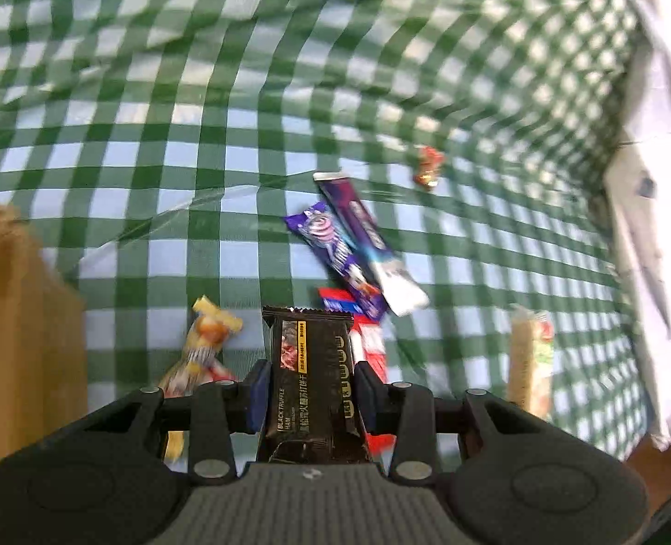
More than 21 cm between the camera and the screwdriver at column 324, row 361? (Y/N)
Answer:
can't see any screwdriver
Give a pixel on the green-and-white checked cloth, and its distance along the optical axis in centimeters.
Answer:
column 231, row 160, 30.7 cm
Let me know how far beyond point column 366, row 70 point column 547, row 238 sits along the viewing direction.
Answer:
12.6 cm
